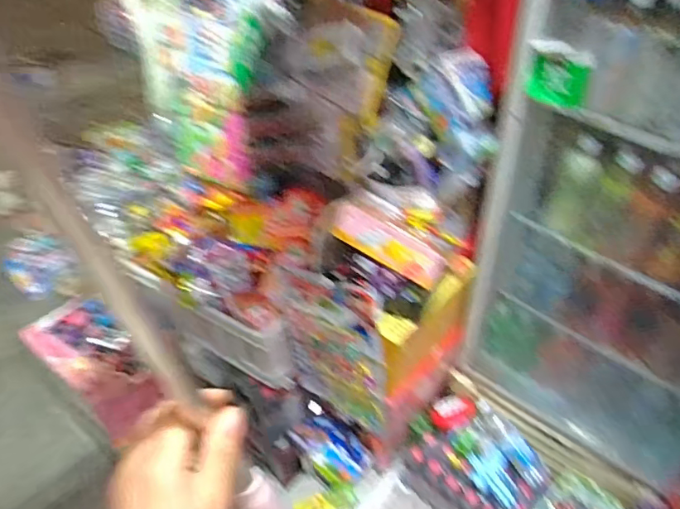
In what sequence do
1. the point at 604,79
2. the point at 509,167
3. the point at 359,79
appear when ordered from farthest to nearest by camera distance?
1. the point at 359,79
2. the point at 509,167
3. the point at 604,79

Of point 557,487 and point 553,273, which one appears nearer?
point 553,273

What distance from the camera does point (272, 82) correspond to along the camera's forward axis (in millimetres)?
1263

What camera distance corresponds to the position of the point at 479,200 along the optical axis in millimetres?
1083

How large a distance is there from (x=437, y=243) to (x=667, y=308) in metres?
0.47

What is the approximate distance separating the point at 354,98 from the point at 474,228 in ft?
1.28

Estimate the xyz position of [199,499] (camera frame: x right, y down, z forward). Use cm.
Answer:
(-8.5, 15.0, 32.8)

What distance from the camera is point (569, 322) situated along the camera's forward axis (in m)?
1.17

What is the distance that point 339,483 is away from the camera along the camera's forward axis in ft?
4.48

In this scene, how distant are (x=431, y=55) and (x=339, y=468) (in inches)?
41.44

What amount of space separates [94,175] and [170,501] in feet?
8.25

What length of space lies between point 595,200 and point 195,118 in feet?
3.46

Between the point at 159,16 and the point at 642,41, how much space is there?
125.3 centimetres

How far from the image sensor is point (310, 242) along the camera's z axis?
1.12m

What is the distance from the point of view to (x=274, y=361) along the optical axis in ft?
4.37

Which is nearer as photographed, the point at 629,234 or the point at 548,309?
the point at 629,234

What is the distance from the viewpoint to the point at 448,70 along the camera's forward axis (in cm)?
102.0

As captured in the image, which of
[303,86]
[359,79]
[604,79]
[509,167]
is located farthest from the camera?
[303,86]

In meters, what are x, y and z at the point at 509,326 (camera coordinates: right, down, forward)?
(0.429, 0.181, 1.261)

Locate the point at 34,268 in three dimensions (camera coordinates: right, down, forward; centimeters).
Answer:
(-117.3, 5.2, 212.4)

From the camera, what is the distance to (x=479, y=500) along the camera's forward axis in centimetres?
126.4

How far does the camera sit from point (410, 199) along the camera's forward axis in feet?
3.56

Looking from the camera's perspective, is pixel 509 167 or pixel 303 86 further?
pixel 303 86
